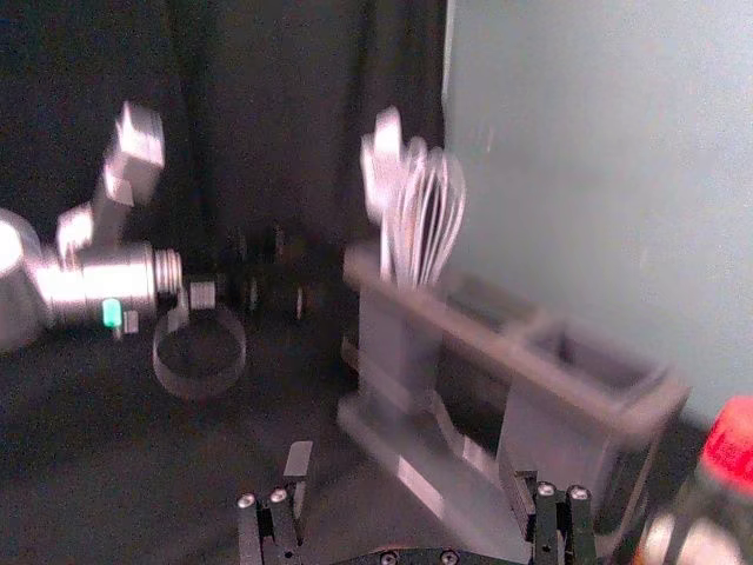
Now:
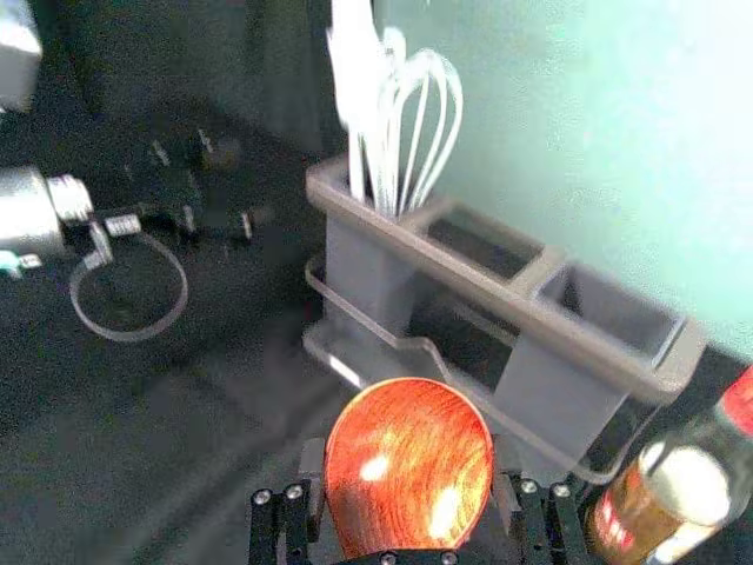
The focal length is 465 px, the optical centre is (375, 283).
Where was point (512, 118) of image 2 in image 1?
[568, 243]
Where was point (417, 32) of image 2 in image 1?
[478, 172]
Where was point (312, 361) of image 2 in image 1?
[343, 432]
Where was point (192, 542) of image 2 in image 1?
out of view
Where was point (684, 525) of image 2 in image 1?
out of view
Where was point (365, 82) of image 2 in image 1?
[385, 182]
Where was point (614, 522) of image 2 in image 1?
out of view
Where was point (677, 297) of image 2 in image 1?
out of view
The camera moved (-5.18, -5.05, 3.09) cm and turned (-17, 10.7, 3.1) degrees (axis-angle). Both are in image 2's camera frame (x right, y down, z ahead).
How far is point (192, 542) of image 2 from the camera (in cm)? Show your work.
Same point in image 1: out of view, so can't triangulate
Depth by eye ≈ 28.7 cm
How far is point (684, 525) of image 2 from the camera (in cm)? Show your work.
Same point in image 1: out of view, so can't triangulate
Depth by eye ≈ 23.4 cm
